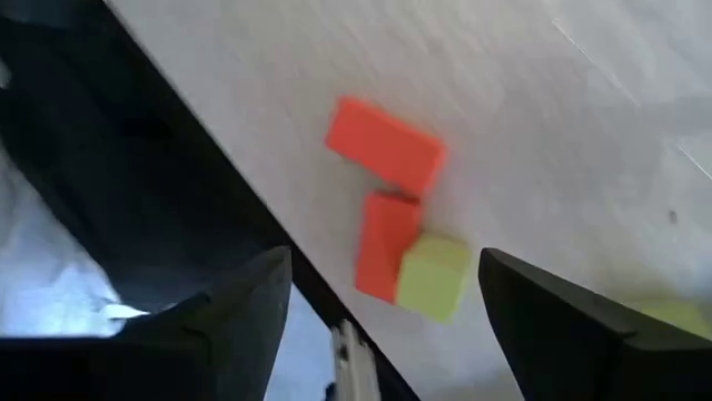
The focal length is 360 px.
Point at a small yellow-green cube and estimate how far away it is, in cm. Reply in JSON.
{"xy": [432, 277], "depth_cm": 18.0}
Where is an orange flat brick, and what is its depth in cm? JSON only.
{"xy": [385, 146], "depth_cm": 18.9}
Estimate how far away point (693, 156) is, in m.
0.14
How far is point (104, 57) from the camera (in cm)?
29.1
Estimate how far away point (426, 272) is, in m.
0.18
